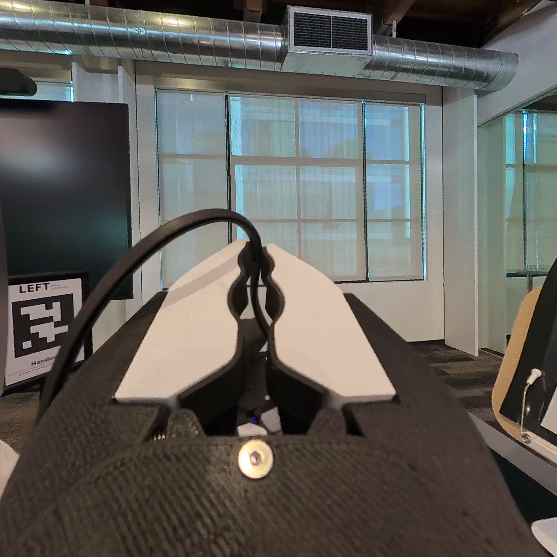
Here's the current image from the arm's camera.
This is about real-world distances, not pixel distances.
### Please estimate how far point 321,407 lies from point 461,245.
12.2 feet

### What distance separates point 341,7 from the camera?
8.5 feet

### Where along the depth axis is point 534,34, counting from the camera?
8.0 feet

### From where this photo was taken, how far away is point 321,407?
0.2 feet

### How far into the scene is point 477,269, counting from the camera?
10.8 feet

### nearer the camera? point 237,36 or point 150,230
Point 237,36

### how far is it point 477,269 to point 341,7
9.9 feet

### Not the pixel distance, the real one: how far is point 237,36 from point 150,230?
6.0 feet

